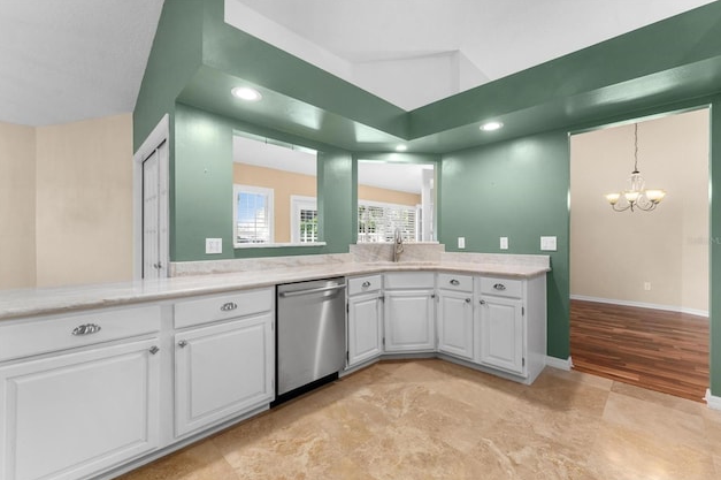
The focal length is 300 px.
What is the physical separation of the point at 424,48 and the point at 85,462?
3987mm

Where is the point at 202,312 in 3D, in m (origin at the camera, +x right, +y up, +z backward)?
(-0.88, -0.41, -1.67)

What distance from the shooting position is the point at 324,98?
228cm

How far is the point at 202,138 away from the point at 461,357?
2831 millimetres

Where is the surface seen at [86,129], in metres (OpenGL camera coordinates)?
(-3.19, 1.29, -3.47)

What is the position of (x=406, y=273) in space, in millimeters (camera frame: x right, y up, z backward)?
(437, -318, -2844)

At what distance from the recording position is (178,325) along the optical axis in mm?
1580

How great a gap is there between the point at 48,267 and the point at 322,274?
357cm

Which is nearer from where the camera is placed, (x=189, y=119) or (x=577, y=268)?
(x=189, y=119)

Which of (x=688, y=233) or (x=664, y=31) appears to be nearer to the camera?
(x=664, y=31)

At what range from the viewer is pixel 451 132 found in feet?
9.32

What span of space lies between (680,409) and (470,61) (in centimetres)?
344

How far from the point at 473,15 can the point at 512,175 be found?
1466 mm

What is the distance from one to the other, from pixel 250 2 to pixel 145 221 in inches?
88.4

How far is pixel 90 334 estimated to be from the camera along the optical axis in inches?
52.0

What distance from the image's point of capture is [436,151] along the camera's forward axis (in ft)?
11.4

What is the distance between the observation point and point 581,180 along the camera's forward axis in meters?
5.42

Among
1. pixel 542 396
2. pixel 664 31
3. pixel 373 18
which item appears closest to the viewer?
pixel 664 31

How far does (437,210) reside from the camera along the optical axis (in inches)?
140

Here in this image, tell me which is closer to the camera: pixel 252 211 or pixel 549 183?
pixel 549 183

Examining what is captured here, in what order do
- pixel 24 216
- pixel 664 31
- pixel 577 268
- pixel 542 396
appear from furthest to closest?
pixel 577 268 > pixel 24 216 > pixel 542 396 > pixel 664 31

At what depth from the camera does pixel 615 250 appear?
5.13m

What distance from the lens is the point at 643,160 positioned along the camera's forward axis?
485 centimetres
